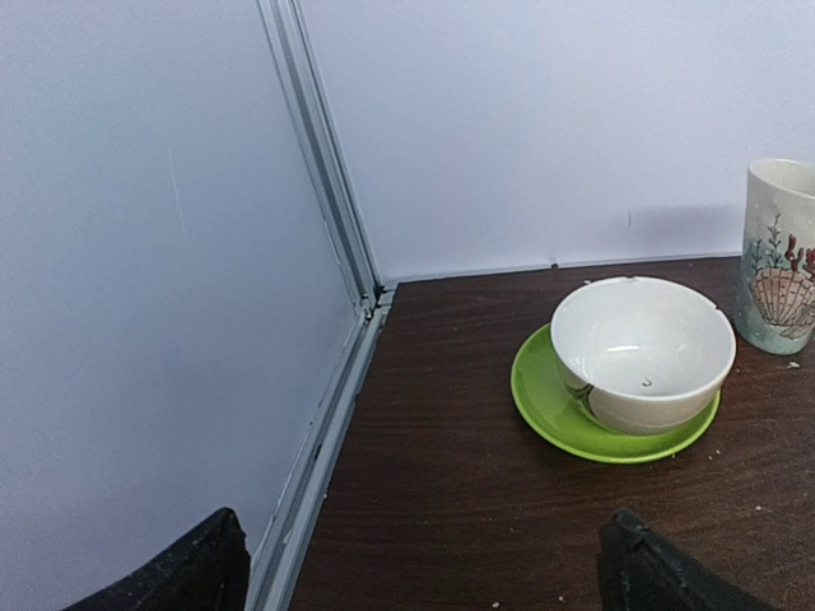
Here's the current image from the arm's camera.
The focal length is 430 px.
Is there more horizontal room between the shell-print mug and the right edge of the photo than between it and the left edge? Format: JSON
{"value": "no"}
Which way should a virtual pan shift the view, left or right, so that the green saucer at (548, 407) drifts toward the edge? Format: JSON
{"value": "left"}
